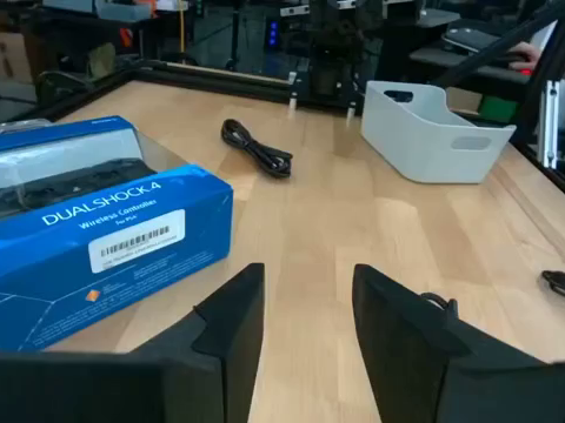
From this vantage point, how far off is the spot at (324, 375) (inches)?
It's roughly 9.5 inches from the lens.
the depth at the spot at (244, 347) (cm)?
It's 7.2 centimetres away.
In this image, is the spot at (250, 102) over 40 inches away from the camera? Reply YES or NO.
NO
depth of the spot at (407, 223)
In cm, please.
41.1 centimetres or so.
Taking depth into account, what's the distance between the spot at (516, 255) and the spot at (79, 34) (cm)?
Roughly 269.8 centimetres in a straight line.
